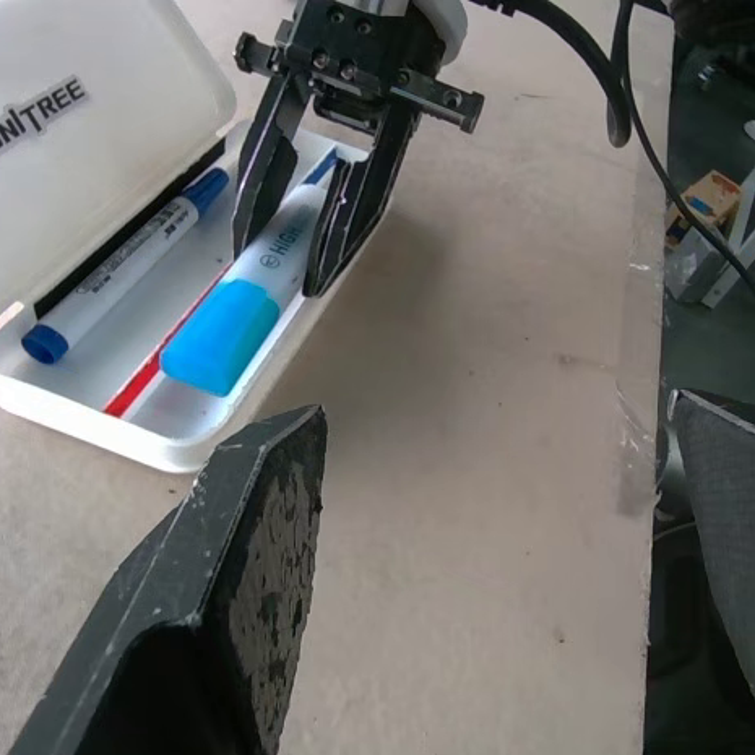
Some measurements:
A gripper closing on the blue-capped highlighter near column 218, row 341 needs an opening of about 2.3 centimetres.
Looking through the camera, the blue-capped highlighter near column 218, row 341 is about 20.7 centimetres away.
